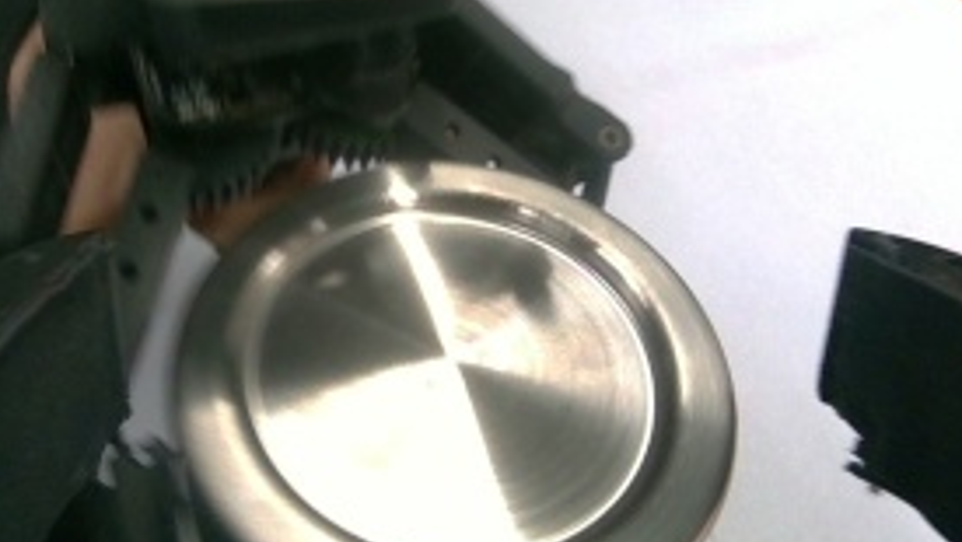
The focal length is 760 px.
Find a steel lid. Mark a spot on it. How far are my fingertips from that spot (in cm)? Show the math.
Where the fingertips would meet: pixel (461, 260), depth ≈ 11.2 cm
Steel lid: pixel (456, 389), depth ≈ 8.1 cm
Ahead = object depth - fingertip depth = 8.1 - 11.2 = -3.1 cm
Right of the fingertips ≈ -0.3 cm
Down from the fingertips ≈ 1.2 cm
Total distance = sqrt(ahead^2 + right^2 + down^2) = sqrt((-3.1)^2 + (-0.3)^2 + 1.2^2) = 3.3 cm
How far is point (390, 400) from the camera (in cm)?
8.0
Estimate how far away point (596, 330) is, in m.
0.09
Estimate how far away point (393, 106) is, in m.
0.13
